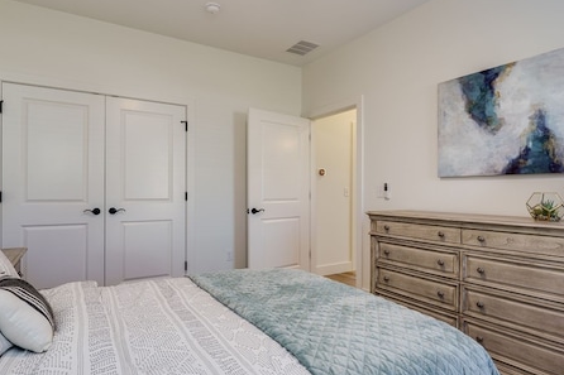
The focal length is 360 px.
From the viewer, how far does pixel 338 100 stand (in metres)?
3.94

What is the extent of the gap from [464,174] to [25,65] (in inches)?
148

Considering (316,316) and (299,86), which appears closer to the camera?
(316,316)

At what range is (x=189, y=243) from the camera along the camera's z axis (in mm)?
3856

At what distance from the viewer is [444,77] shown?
2.79 m

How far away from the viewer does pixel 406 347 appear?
1109 millimetres

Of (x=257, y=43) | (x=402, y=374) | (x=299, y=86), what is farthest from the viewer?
(x=299, y=86)

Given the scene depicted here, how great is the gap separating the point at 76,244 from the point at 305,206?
239 centimetres

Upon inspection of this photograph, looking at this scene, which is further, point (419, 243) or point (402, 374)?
point (419, 243)

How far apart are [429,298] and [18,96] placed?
368cm

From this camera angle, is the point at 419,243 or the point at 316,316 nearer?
the point at 316,316

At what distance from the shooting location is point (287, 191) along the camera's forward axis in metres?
4.19

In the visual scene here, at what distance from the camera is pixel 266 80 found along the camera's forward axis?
14.4ft

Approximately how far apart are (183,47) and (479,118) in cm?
300

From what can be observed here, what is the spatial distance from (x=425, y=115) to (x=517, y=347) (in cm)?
184

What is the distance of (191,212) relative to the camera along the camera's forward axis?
3.87 meters

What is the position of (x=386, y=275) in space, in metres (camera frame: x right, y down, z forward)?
(0.80, 0.67, 2.65)

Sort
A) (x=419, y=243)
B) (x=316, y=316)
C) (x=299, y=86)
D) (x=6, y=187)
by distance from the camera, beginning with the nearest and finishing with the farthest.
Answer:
(x=316, y=316) → (x=419, y=243) → (x=6, y=187) → (x=299, y=86)

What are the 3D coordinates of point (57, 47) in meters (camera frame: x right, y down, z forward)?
(-2.00, -1.26, 3.32)

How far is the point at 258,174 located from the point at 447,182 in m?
1.98

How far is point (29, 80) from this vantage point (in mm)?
3209

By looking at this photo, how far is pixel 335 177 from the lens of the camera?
16.3 ft

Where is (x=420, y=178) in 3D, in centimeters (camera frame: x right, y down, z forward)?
(120, -7, 299)
